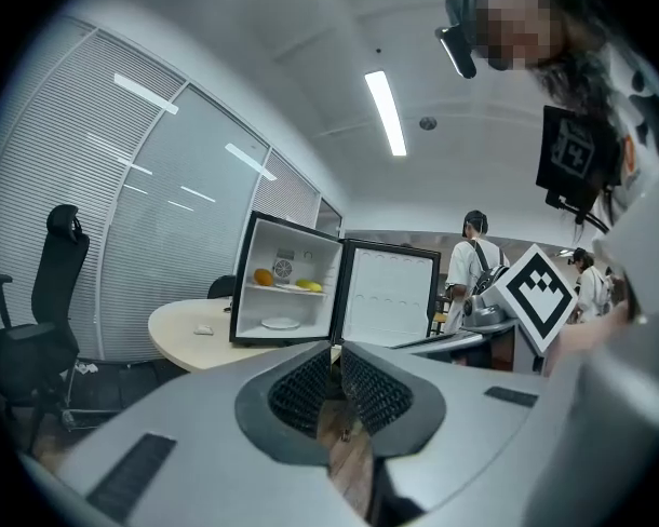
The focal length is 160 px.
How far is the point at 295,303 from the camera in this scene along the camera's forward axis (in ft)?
2.546

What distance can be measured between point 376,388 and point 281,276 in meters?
0.745

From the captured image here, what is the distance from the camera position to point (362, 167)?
10.499ft

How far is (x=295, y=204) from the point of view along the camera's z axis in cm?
208.3

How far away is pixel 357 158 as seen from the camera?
2.924 m

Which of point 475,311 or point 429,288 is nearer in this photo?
point 475,311

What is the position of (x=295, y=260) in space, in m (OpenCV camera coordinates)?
(-0.171, -0.013, 0.810)

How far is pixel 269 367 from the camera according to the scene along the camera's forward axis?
0.069 m

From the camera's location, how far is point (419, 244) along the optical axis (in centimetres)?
300.3

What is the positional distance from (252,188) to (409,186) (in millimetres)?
2836

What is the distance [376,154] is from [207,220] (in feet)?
9.922

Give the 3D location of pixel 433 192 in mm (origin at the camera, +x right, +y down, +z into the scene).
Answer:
(1976, -1344, 2616)

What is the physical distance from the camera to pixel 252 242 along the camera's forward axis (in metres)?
0.519

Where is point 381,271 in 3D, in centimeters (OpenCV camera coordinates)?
(21.4, 3.4, 64.8)

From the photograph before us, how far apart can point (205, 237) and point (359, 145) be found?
2.895 meters

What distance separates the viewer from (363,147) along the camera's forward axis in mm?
2617

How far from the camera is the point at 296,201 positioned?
2.099 meters

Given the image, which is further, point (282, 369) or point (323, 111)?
point (323, 111)

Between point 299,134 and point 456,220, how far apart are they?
115.80 inches

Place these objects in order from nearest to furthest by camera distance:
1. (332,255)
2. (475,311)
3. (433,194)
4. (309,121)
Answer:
(475,311) → (332,255) → (309,121) → (433,194)

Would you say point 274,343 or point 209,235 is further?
point 209,235

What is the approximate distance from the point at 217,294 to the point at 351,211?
2939mm

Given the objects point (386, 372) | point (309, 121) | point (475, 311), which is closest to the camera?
point (386, 372)
